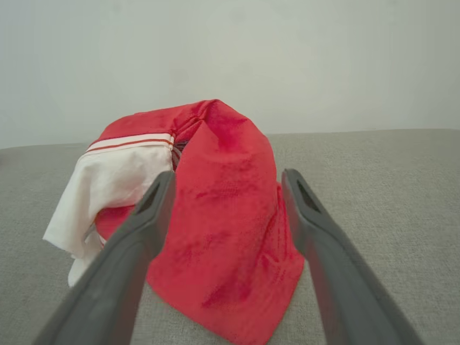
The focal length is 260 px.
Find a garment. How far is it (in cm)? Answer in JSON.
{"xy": [224, 271], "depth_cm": 20.3}
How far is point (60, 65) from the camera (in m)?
0.641
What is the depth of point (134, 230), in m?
0.082
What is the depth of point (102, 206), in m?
0.236
